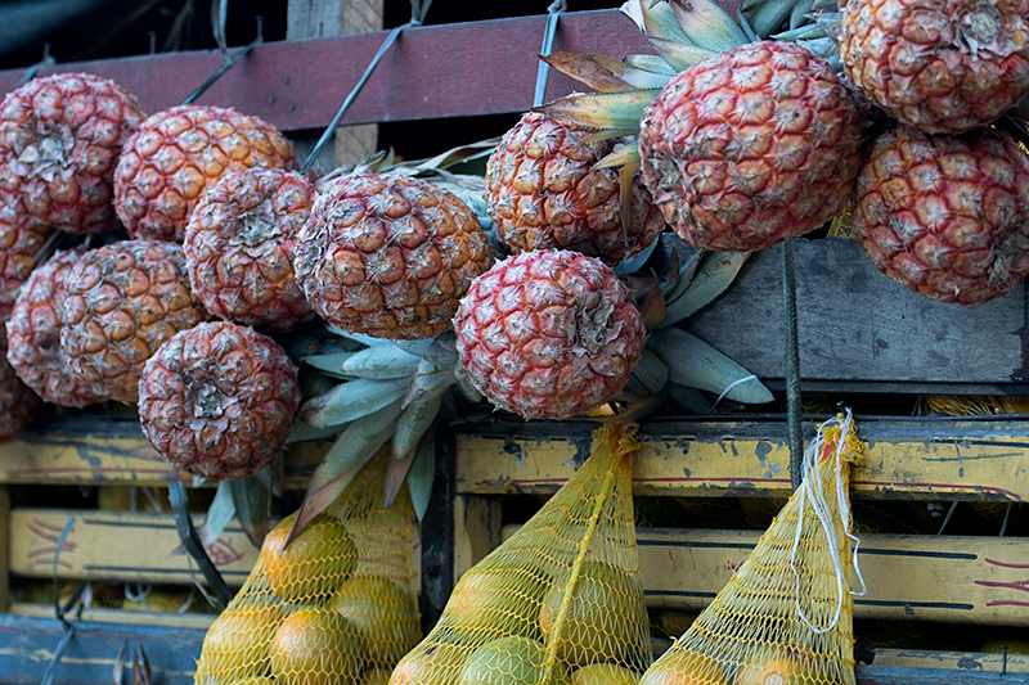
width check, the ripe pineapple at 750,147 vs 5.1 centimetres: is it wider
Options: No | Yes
Yes

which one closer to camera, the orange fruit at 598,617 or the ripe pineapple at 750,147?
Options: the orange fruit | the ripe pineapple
the ripe pineapple

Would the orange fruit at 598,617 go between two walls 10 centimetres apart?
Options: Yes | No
Yes

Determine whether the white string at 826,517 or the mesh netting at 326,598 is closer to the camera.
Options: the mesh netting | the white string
the white string

